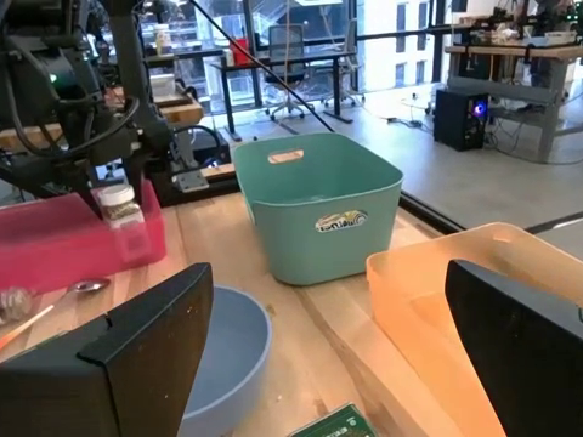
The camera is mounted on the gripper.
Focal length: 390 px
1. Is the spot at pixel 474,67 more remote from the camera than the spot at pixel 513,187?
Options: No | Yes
Yes
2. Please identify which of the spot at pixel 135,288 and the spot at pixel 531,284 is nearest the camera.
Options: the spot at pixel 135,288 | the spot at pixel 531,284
the spot at pixel 531,284
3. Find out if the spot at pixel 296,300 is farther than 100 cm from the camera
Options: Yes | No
No
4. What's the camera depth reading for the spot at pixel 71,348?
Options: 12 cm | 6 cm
6 cm
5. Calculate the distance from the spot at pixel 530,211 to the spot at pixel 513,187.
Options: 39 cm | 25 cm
39 cm
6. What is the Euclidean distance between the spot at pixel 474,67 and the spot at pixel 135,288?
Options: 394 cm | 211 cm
394 cm
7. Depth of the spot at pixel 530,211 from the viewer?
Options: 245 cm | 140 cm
245 cm
